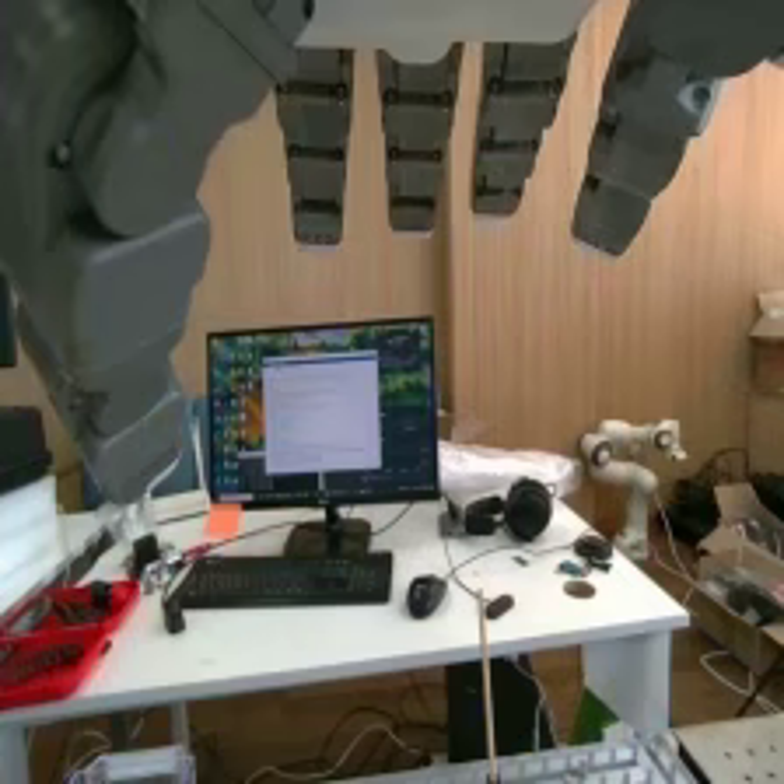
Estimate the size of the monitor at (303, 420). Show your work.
Actual span ≈ 53.0 cm
Endpoints: (212, 424), (436, 415)
Apparent span = √((436 - 212)² + (424 - 415)²) = 224 px
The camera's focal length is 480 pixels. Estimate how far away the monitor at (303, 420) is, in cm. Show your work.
Distance from the camera = focal length × actual span / apparent span = 480 × 53.0 / 224 = 113.6 cm
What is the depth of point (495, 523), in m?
1.131
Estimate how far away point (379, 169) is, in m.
2.766
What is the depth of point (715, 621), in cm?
210.8
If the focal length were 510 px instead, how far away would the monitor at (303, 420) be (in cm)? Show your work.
Distance from the camera = focal length × actual span / apparent span = 510 × 53.0 / 224 = 120.7 cm
